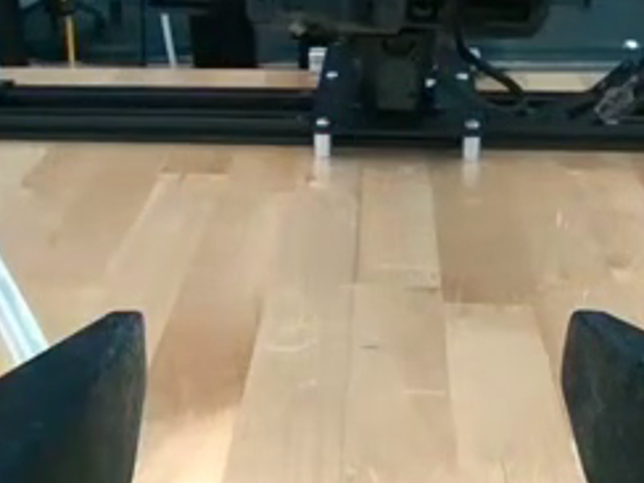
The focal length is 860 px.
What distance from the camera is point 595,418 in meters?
0.099

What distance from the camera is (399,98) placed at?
61.9 centimetres

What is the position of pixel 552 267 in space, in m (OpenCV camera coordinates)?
(0.129, 0.014, 0.486)

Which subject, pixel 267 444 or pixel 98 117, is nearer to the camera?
pixel 267 444

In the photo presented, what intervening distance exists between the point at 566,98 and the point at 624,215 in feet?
0.469

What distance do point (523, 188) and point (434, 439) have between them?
0.252 metres

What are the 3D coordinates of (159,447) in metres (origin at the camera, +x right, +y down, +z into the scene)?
(-0.068, 0.086, 0.358)

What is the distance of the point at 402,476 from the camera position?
1.131 ft

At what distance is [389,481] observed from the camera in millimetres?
343

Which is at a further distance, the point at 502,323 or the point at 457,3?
the point at 502,323

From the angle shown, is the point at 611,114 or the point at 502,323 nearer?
the point at 502,323

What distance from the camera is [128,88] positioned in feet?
2.315

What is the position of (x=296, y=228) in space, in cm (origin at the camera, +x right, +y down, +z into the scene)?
(-1.6, -0.8, 52.3)

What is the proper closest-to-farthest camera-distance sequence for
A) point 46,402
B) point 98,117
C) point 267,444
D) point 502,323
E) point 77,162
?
point 46,402, point 267,444, point 502,323, point 77,162, point 98,117

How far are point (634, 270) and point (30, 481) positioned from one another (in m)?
0.458

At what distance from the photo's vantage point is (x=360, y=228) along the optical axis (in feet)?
1.717

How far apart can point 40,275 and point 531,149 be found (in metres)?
0.356

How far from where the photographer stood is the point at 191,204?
552mm

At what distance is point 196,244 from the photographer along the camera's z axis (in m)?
0.507

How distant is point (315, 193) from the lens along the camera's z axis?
0.567m

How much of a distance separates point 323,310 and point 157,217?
0.146 metres

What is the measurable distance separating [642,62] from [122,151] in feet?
1.235

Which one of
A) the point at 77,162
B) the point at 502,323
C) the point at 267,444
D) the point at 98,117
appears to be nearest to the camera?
the point at 267,444
